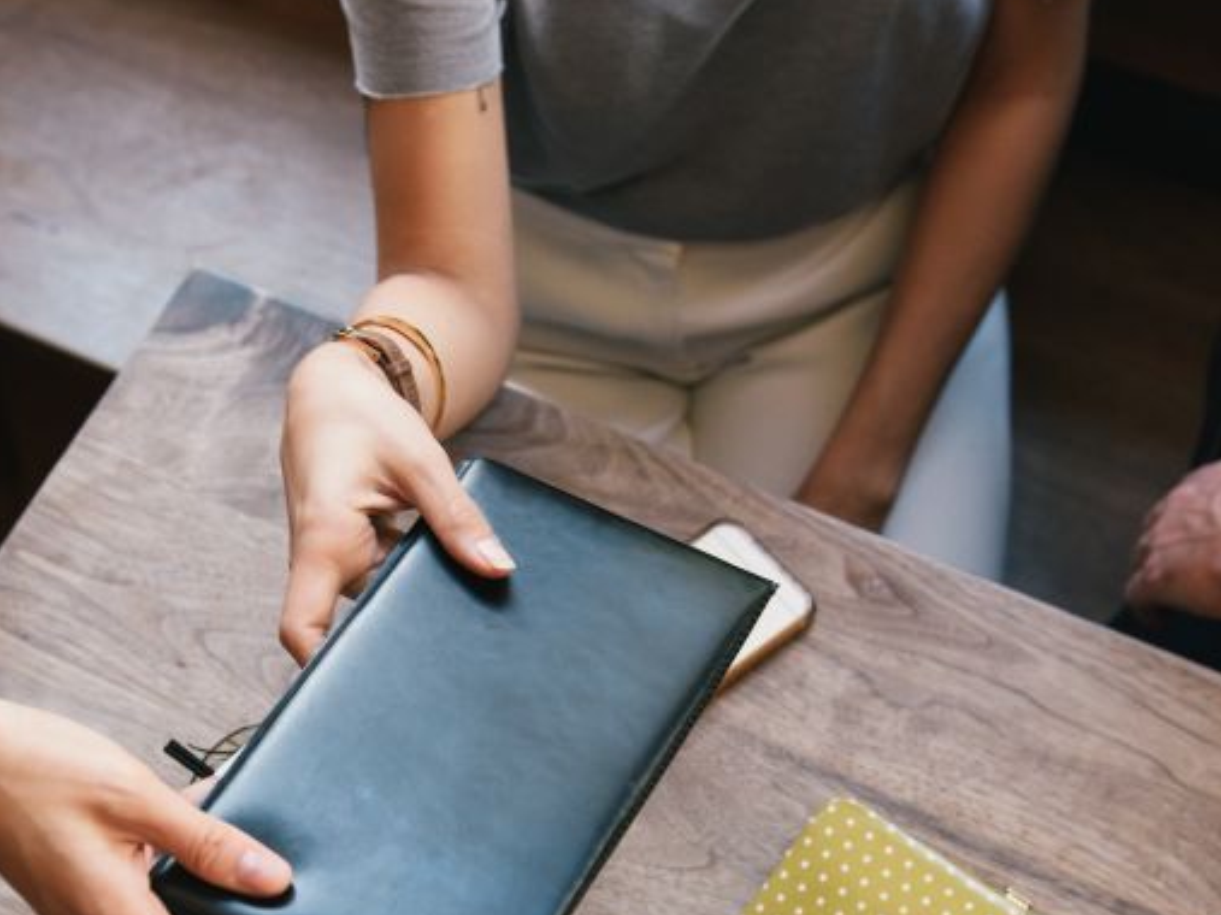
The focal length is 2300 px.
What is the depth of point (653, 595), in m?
0.957
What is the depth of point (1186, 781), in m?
1.043
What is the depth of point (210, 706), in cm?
107.8
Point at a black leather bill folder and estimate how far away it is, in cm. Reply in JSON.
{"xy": [468, 757], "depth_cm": 92.7}
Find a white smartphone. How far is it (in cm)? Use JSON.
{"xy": [779, 603], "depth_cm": 107.6}
